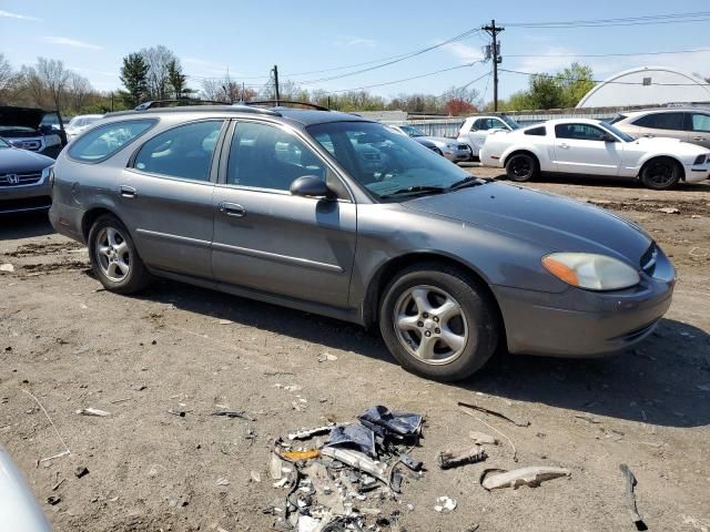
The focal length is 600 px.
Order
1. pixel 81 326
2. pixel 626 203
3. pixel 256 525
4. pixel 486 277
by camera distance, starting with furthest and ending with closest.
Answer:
pixel 626 203 > pixel 81 326 > pixel 486 277 > pixel 256 525

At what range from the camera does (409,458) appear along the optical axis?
2934 millimetres

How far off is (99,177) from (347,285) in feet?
9.00

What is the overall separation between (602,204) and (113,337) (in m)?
8.96

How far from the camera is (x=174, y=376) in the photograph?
386 centimetres

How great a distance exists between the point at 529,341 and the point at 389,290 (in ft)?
2.97

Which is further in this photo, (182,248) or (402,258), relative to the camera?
(182,248)

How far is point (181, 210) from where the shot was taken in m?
4.68

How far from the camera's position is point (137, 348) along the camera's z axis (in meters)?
4.31

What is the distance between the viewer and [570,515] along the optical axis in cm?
255

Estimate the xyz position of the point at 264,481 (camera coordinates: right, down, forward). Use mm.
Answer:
(-419, 1001, 2771)

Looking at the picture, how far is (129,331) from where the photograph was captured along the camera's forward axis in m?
4.62

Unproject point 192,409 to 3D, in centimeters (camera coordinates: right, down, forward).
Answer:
(-93, 83, 344)

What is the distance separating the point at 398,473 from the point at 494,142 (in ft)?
43.6

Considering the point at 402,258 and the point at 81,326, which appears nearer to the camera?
the point at 402,258

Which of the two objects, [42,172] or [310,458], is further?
[42,172]

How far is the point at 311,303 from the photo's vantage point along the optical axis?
4.19 meters

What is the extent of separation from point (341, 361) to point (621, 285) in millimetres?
1839

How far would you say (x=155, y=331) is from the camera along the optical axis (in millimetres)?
4625

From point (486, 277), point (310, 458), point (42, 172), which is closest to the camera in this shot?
point (310, 458)

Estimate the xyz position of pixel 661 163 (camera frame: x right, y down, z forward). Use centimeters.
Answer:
(656, -220, 1279)

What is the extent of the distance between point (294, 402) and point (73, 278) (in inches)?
144

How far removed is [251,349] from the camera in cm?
429
